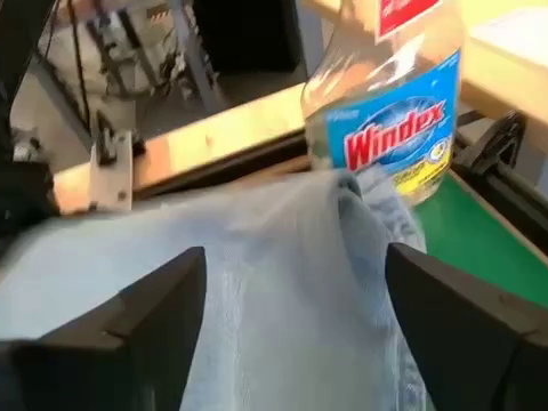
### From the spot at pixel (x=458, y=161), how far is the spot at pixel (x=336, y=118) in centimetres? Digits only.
12.4

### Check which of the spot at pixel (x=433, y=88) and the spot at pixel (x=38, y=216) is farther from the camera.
spot at pixel (x=38, y=216)

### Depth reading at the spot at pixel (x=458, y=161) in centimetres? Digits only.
29.5

